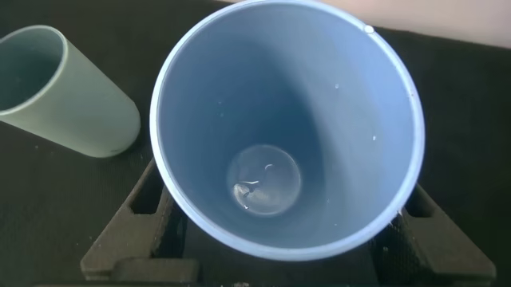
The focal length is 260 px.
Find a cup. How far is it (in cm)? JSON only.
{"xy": [62, 102], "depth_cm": 17.4}
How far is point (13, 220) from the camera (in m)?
0.24
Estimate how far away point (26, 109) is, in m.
0.16
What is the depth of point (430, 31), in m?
0.25
